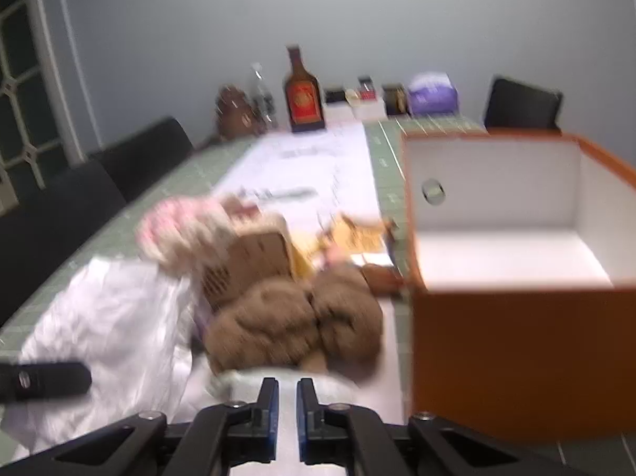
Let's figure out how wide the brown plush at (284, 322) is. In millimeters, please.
68 mm.
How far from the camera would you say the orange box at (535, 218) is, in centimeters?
38.7 cm.
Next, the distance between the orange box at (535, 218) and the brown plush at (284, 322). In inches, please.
13.1 in.
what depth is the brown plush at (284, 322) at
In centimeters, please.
26.2 cm.
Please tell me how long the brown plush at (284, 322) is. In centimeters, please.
12.3 cm.
